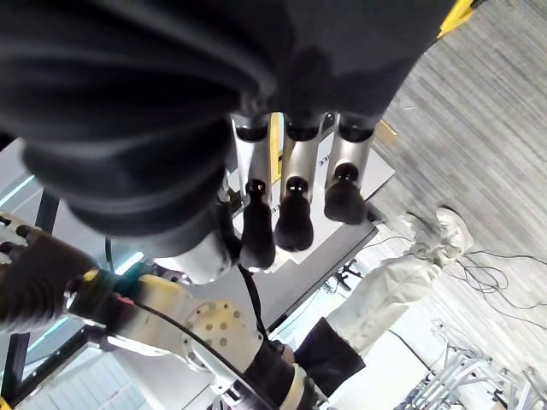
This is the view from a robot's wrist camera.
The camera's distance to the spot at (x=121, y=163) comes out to 2.4 inches.
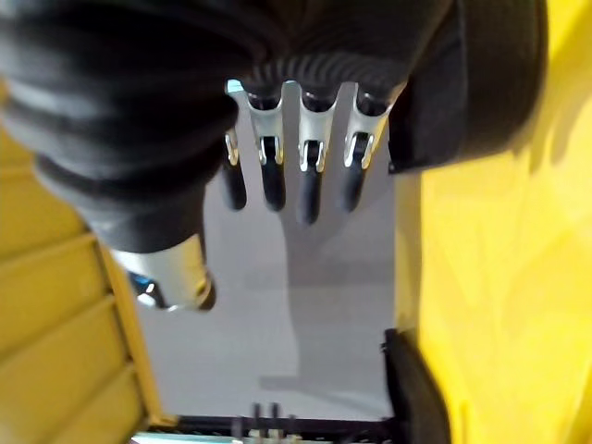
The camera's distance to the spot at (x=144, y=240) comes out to 2.8 inches.
